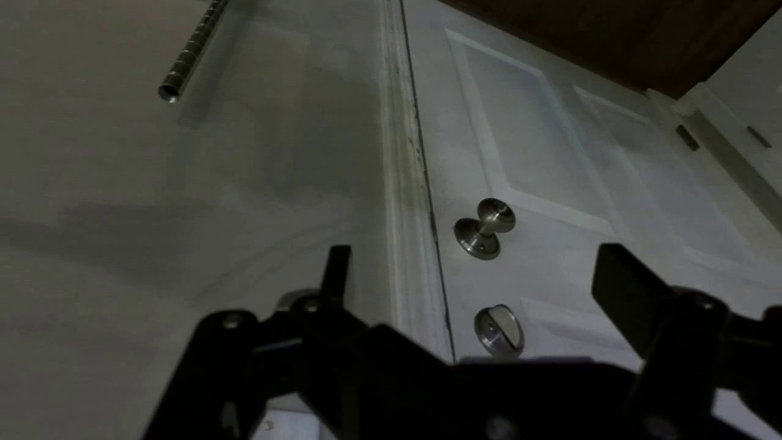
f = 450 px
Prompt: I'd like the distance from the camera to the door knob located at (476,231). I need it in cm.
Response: 59.8 centimetres

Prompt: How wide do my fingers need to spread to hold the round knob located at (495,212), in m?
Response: 0.047 metres

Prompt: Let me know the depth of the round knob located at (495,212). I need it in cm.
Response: 57.0 centimetres

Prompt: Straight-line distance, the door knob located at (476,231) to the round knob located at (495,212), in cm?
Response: 4.1 centimetres

